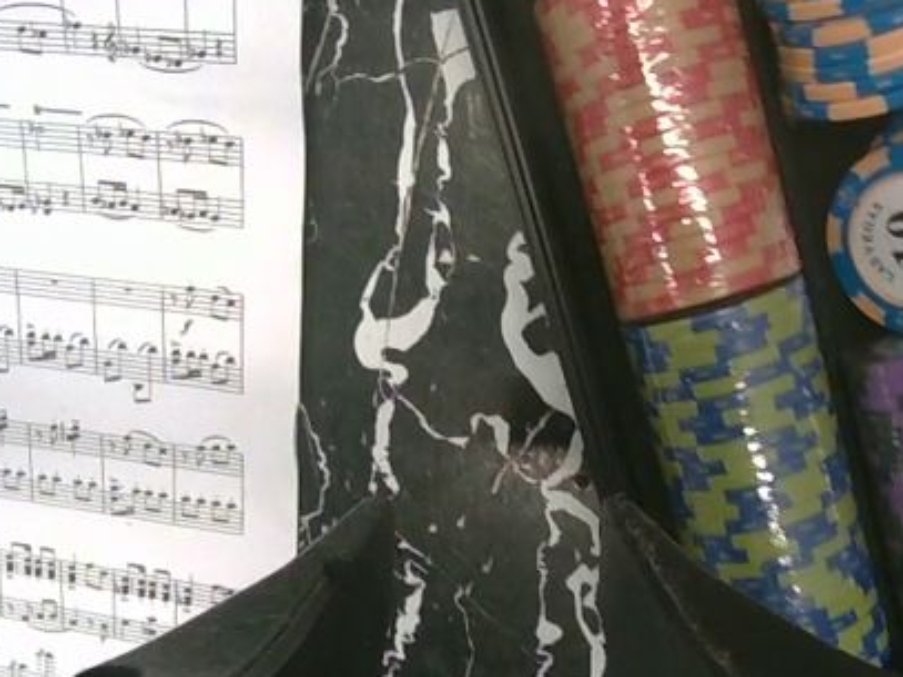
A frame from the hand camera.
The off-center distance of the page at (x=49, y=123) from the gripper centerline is 12.0 cm left.
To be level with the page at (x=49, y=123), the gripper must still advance 12.6 cm.
